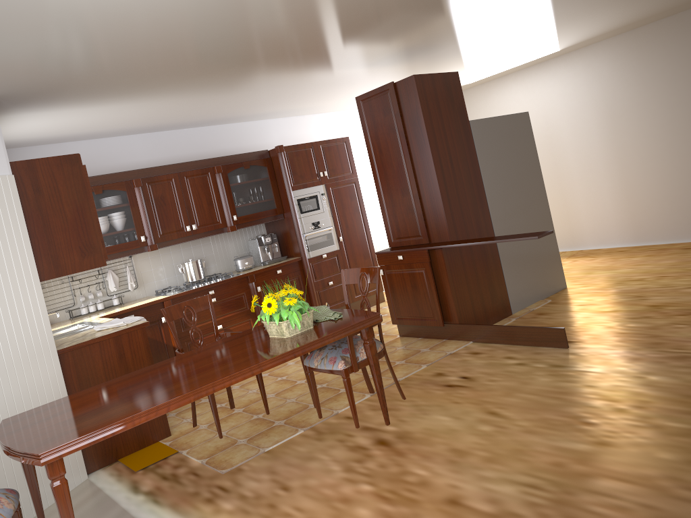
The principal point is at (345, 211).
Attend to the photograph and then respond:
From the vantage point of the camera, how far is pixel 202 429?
4.13 m

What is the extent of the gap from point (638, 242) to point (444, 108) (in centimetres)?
359

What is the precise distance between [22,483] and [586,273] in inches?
208

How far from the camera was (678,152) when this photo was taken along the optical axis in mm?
6572

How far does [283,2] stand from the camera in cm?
320

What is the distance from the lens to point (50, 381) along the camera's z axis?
362 centimetres

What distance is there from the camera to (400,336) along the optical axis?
17.6ft

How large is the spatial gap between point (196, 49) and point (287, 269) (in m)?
3.14

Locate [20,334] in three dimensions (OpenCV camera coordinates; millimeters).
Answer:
(-1905, 721, 3497)

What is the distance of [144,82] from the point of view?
13.7ft

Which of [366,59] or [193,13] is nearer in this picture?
[193,13]

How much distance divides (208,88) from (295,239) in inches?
86.9

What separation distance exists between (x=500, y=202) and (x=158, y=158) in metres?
3.48

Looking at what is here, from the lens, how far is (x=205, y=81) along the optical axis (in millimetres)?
4565

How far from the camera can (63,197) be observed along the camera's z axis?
154 inches

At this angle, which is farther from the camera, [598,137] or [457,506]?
[598,137]

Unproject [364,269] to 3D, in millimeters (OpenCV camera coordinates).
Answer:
(109, 329, 3369)

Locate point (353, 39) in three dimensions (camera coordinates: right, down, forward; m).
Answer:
(0.06, -1.24, 4.31)

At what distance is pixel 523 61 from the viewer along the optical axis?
715 centimetres

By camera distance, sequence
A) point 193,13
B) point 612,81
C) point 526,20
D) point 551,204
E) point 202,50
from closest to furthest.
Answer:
point 193,13 < point 202,50 < point 526,20 < point 612,81 < point 551,204

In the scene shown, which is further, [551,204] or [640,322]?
[551,204]

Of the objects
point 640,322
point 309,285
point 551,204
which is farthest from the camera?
point 551,204

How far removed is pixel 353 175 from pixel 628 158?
10.6 ft
